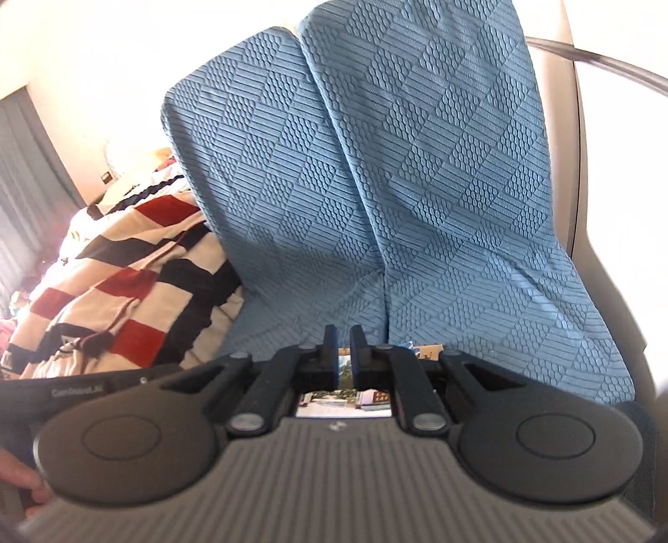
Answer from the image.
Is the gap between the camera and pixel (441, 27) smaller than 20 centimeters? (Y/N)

N

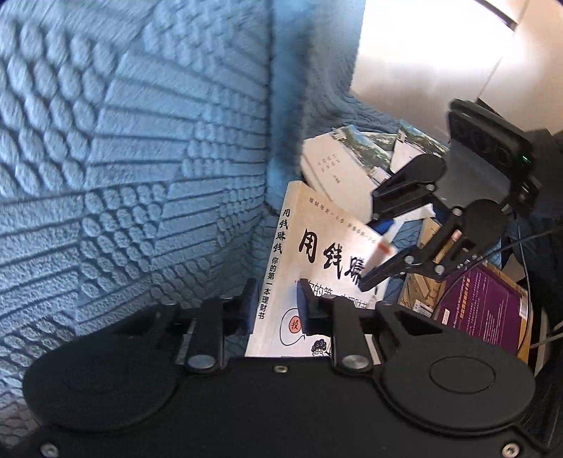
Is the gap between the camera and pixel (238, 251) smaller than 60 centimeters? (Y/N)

Y

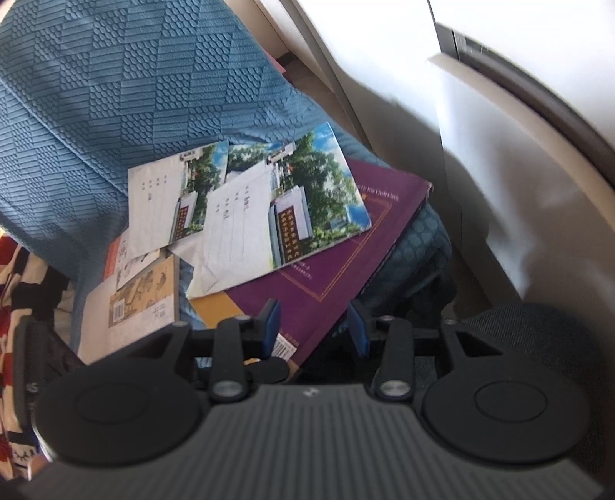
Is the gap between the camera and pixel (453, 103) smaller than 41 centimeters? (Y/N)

Y

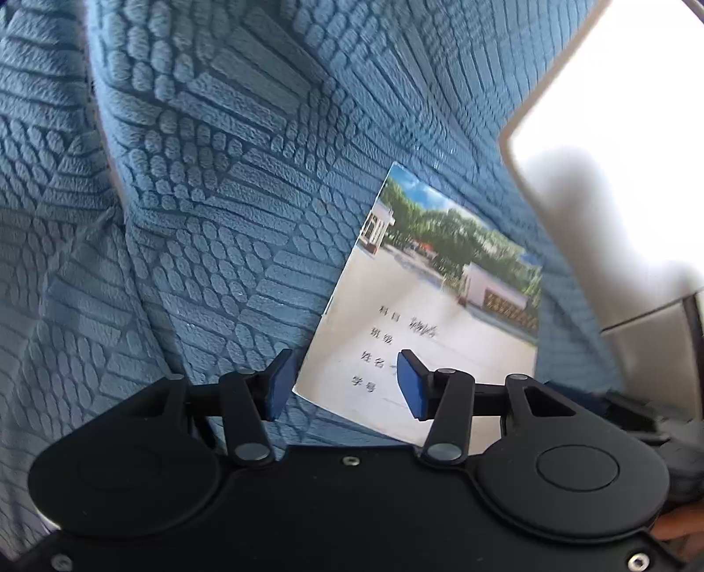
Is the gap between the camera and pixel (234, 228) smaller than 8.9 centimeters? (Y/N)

N

